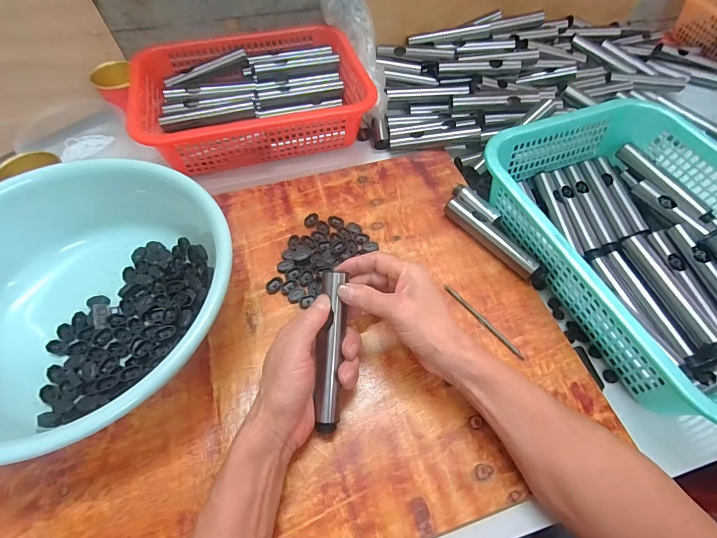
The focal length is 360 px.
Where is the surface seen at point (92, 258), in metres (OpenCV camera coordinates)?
(-0.323, -0.012, 0.442)

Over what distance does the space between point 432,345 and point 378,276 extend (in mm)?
91

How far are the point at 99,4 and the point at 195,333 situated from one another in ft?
1.737

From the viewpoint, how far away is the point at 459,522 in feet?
1.055

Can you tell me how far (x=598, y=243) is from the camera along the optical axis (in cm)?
47.3

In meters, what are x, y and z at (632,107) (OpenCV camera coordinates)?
(0.384, -0.227, 0.510)

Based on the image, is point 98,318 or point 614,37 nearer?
point 98,318

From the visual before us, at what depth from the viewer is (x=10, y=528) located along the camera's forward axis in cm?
30.9

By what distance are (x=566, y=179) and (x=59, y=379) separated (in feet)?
2.192

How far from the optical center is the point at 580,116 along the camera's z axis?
49.7cm

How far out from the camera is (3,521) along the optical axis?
31.1cm

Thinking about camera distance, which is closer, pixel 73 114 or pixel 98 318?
pixel 98 318

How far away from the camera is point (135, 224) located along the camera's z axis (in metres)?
0.456

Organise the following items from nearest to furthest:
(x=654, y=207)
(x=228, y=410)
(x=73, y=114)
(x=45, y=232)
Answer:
(x=228, y=410)
(x=45, y=232)
(x=654, y=207)
(x=73, y=114)

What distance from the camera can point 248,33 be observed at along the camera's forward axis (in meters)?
0.604

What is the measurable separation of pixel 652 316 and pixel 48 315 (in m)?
0.681

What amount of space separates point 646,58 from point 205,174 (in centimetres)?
85.1

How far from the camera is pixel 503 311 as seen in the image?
16.98 inches

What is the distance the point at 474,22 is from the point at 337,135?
1.256 ft

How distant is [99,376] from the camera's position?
0.368 meters

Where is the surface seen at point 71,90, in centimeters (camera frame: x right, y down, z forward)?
(-43.9, -27.4, 55.8)

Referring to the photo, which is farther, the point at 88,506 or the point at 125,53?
the point at 125,53

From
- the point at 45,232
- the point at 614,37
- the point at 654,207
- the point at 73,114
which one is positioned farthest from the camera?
the point at 614,37
